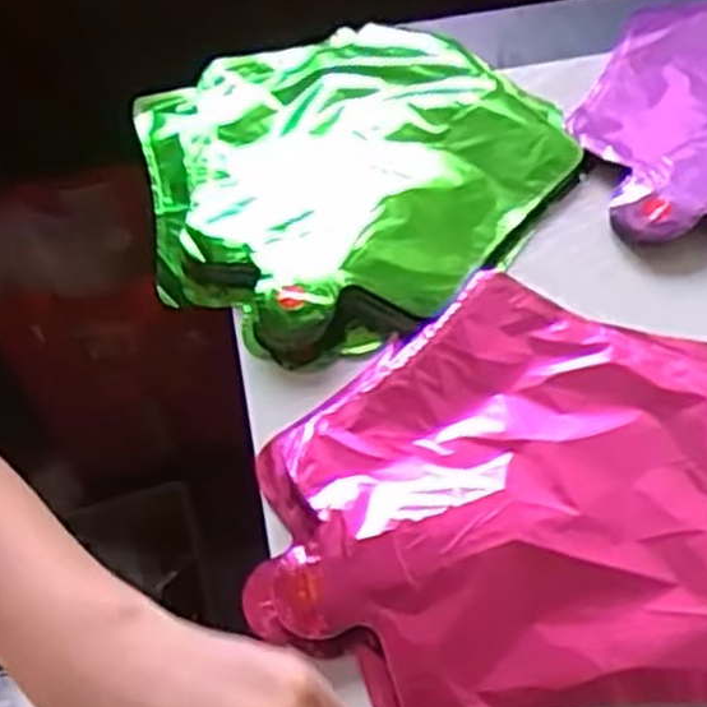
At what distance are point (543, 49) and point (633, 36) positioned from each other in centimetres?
6.5

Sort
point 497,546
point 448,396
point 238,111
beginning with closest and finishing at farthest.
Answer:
1. point 497,546
2. point 448,396
3. point 238,111

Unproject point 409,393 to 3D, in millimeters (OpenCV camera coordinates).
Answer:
(30, 21, 499)

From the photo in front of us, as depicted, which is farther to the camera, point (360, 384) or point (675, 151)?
point (675, 151)

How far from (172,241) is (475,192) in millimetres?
186

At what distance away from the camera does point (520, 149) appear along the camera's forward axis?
59.0cm

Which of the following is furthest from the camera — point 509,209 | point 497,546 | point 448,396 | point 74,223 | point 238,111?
point 74,223

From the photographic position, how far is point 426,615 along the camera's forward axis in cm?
43.0

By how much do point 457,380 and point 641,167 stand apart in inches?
7.50

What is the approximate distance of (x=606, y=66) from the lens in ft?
2.097

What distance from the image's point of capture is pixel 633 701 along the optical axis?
0.418 m

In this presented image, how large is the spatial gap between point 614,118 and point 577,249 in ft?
0.318

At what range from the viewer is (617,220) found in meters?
0.558

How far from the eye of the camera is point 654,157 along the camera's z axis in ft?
1.896

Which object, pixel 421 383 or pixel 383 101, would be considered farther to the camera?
pixel 383 101

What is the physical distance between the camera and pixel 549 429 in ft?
1.589

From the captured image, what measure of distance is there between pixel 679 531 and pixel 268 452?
209 mm

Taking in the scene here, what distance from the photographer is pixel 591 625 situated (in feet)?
1.416

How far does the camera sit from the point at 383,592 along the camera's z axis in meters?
0.433

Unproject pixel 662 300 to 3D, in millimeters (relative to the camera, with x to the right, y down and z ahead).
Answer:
(177, -30, 538)

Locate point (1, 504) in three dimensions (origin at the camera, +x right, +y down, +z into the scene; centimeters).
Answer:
(-13.8, 5.9, 36.8)

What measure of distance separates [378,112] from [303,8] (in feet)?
1.514

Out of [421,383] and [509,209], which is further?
[509,209]
